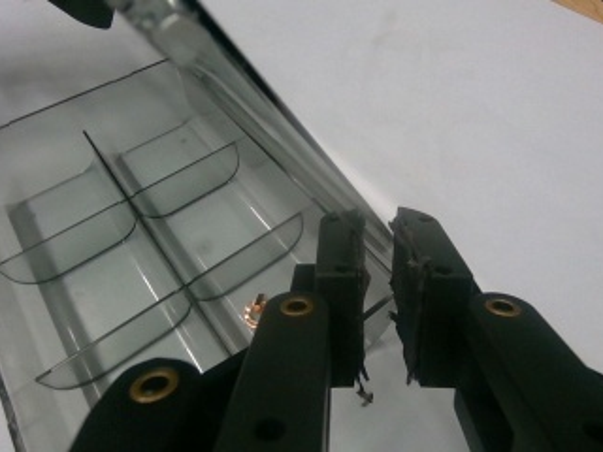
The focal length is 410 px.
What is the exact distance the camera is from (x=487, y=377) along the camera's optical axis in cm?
6.3

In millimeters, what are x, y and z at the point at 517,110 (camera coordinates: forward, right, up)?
(253, 140, 75)

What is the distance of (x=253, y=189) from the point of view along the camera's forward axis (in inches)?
8.97

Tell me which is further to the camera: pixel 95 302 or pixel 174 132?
pixel 174 132

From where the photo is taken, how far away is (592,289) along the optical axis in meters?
0.182

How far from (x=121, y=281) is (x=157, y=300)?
0.84 inches

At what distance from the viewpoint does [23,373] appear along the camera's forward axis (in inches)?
6.04

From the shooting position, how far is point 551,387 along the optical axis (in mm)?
52

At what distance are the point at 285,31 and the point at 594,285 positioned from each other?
27.3 centimetres

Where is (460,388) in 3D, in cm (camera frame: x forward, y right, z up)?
(7.8, 3.1, -3.2)

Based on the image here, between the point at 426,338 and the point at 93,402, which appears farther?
the point at 93,402

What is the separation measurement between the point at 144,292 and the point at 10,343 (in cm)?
5.3

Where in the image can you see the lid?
(247, 113)

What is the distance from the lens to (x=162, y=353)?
0.590ft

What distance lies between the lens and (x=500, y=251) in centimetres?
19.6

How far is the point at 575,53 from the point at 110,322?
346mm

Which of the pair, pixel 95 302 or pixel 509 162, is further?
pixel 509 162

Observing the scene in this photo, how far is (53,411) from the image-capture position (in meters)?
0.160
